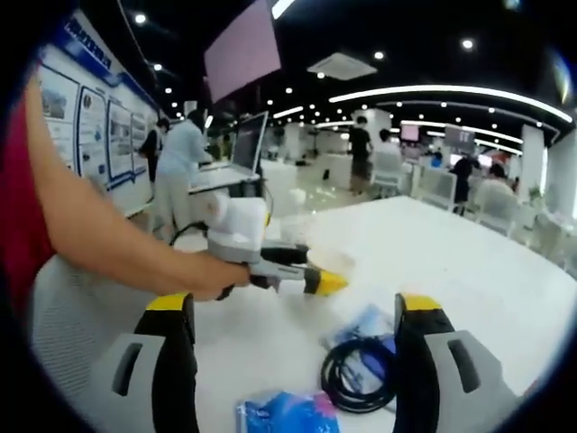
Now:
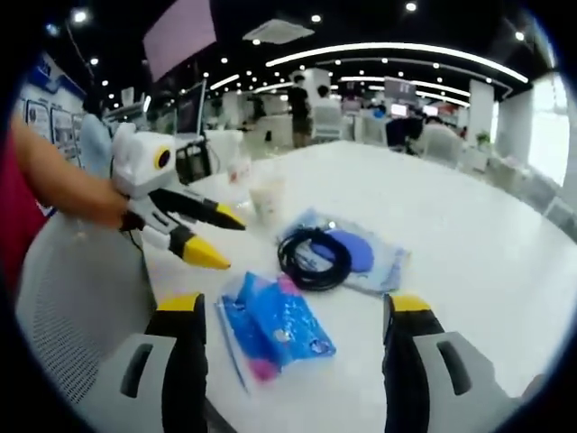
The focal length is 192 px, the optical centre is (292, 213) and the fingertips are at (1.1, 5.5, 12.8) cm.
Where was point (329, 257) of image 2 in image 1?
[378, 372]
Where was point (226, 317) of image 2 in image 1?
[245, 423]
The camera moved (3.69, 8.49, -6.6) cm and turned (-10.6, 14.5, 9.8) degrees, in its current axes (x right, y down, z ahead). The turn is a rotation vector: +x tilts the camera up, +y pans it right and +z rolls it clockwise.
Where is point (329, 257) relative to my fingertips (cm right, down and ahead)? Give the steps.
Same point in image 1: (378, 372)
Lens distortion: too large to triangulate
Depth ≈ 29.0 cm
Right of the camera ≈ 5.8 cm
Down from the camera ≈ 6.9 cm
Offset = (right, down, depth) - fingertips = (5.8, 6.9, 29.0) - (1.1, 5.5, 12.8) = (4.7, 1.4, 16.2) cm
Between the fingers? no
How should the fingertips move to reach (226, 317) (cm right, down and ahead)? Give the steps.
Same point in image 1: (245, 423)
Lens distortion: too large to triangulate
Depth ≈ 19.9 cm
Right of the camera ≈ -8.0 cm
Down from the camera ≈ 12.8 cm
Offset = (right, down, depth) - fingertips = (-8.0, 12.8, 19.9) - (1.1, 5.5, 12.8) = (-9.1, 7.3, 7.1) cm
Between the fingers? no
